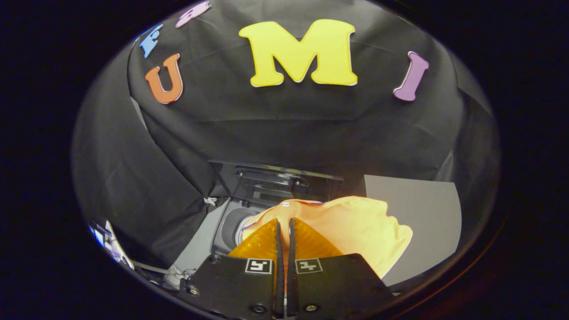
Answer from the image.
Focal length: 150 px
The depth of the washing machine at (x=230, y=225) exceeds that of the surface at (x=278, y=180) by 0.112 m.
The distance between the lens and the surface at (x=214, y=74) is 0.417 m.
Measured in 3D, the distance from the surface at (x=214, y=74) to the washing machine at (x=230, y=225) is 0.672 m.
Between the surface at (x=222, y=223) and the surface at (x=180, y=164), the greater distance from the camera belongs to the surface at (x=180, y=164).
Ranking the surface at (x=358, y=138) and the surface at (x=293, y=77) by depth, the farther comes out as the surface at (x=358, y=138).
